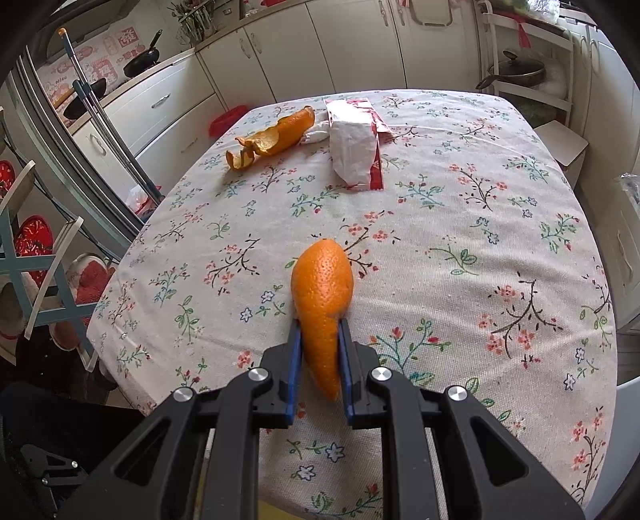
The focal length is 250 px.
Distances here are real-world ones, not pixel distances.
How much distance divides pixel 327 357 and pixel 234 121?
1423 millimetres

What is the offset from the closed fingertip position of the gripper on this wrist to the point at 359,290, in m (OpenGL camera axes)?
(0.022, 0.024, -0.011)

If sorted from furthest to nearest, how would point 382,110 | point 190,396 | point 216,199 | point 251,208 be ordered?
point 382,110 > point 216,199 > point 251,208 > point 190,396

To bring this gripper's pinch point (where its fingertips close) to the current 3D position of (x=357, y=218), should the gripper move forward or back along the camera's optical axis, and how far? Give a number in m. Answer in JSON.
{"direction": "forward", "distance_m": 0.045}

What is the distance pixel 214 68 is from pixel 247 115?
116.7 cm

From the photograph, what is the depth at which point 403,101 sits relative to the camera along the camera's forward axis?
28.1 centimetres

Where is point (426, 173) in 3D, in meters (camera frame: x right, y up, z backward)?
(0.089, 0.080, -0.183)

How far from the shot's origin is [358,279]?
145 mm

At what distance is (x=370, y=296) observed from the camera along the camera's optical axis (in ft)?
0.446

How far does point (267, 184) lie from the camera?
9.33 inches

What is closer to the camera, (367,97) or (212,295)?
(212,295)

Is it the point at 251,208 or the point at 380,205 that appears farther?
the point at 251,208

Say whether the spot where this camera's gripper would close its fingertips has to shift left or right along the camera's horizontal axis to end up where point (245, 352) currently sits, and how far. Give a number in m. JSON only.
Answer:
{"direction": "left", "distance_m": 0.046}

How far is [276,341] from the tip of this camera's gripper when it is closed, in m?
0.027

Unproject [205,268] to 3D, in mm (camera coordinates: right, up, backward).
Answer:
(-95, 0, -191)

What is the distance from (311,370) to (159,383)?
0.402 ft

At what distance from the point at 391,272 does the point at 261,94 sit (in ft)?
4.827

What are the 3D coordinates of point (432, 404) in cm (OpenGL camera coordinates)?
(3.8, -4.5, -6.7)

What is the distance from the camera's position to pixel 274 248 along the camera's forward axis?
0.591 feet

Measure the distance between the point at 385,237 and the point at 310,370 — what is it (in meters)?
0.097

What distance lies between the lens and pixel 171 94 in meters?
0.899

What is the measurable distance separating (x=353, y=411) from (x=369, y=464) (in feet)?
0.162

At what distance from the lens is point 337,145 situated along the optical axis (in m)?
0.200

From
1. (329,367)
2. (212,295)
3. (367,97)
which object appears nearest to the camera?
(329,367)

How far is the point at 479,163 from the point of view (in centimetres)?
17.2

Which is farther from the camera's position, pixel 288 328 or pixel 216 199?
pixel 216 199

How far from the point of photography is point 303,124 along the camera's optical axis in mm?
254
